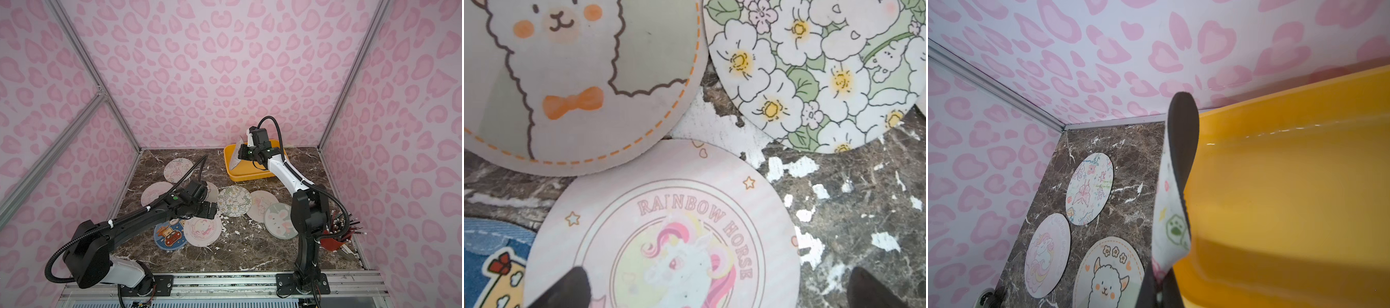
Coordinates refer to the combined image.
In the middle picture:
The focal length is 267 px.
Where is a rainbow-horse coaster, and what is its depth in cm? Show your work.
Location: (673, 217)
Edge pixels: (532, 253), (796, 253)
Size in pixels = 796 - 532 = 264 px
Actual size: about 17.3 cm
Distance = focal length * actual size / size in pixels = 267 * 17.3 / 264 = 17.5 cm
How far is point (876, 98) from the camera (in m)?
0.20
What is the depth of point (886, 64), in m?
0.20
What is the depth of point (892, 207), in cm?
20.7
